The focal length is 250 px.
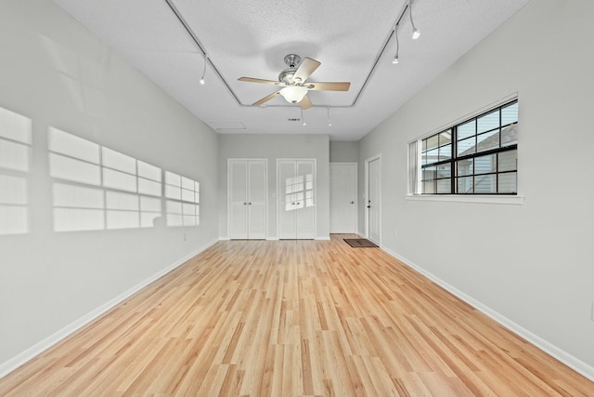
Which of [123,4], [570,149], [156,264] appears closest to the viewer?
[570,149]

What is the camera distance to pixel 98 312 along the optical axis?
2.36 metres

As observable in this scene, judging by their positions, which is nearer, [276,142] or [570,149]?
[570,149]

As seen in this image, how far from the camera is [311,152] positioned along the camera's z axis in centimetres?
630

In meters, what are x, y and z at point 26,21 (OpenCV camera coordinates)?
(-1.94, -1.26, 1.76)

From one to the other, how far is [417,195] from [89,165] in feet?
13.4

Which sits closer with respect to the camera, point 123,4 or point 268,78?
point 123,4

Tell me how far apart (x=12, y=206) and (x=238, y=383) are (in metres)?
1.90

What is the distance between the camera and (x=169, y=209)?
12.3 ft

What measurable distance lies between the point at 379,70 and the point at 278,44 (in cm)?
131

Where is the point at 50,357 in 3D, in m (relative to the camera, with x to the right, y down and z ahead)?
(-1.76, 1.13, 1.76)

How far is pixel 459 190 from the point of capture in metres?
3.01

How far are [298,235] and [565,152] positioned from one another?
5.16 m

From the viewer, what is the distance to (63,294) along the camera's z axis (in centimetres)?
201

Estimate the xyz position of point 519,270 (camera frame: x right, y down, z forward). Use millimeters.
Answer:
(1879, 604, 2078)

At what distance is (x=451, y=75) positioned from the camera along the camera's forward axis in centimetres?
291

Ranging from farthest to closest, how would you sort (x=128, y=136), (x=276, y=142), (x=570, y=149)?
(x=276, y=142) > (x=128, y=136) > (x=570, y=149)

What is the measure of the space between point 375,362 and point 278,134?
17.8 ft

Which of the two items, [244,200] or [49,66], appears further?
[244,200]

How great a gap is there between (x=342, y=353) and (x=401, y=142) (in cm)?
361

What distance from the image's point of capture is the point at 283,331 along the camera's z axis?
210 cm

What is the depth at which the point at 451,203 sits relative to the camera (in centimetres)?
295

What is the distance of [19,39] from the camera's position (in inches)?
67.2
